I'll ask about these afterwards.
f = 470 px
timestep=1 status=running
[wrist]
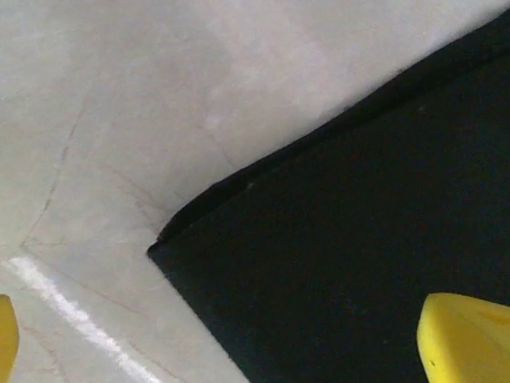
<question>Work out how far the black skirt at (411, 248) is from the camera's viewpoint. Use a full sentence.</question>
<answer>Seen from the camera, the black skirt at (411, 248) lies at a depth of 0.134 m.</answer>
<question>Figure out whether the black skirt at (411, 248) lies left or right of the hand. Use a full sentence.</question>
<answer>To center on the black skirt at (411, 248), the arm must translate right.</answer>
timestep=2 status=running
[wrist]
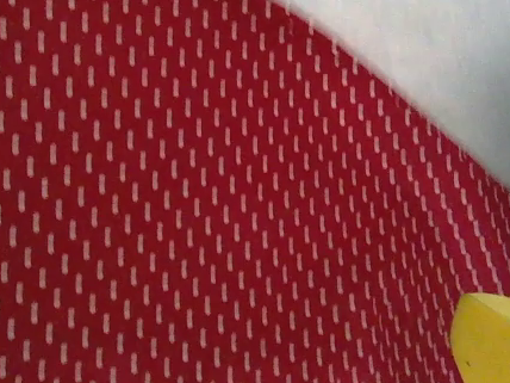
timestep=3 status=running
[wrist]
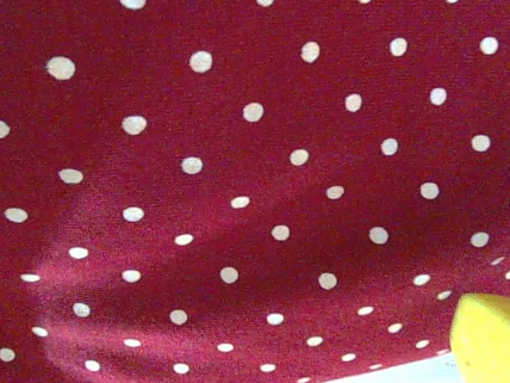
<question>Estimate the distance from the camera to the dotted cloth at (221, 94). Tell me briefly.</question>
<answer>The dotted cloth at (221, 94) sits 0.075 m from the camera.</answer>
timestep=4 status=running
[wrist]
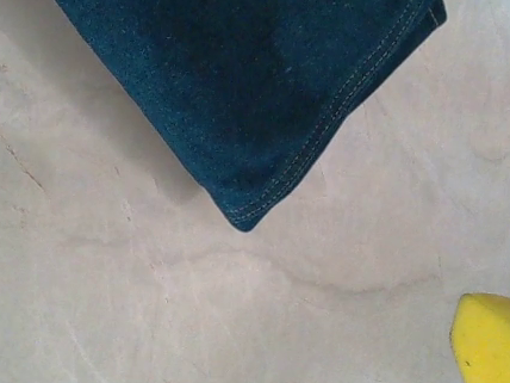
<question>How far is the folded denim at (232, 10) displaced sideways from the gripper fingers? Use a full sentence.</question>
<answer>The left/right displacement of the folded denim at (232, 10) relative to the tool tip is 0.008 m right.</answer>
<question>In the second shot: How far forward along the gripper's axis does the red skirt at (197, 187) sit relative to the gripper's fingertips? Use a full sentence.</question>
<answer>Depth-wise, along the approach, the red skirt at (197, 187) lies in front of the fingers by 0.146 m.</answer>
